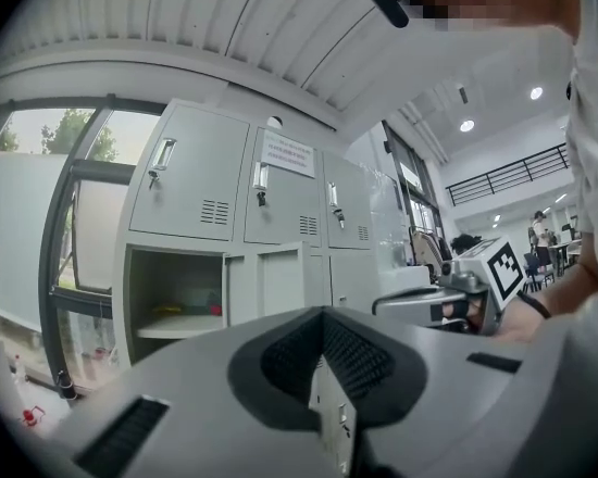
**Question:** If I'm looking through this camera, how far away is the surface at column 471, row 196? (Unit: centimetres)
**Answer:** 376.6 centimetres.

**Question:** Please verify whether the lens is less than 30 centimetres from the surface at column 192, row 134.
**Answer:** No.

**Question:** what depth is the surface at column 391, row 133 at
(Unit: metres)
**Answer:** 3.493 metres.

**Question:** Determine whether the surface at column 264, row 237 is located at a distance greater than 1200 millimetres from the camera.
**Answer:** No.

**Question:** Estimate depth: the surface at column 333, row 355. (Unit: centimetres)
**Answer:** 9.1 centimetres.

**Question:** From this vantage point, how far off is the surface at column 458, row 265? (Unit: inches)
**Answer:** 6.2 inches.

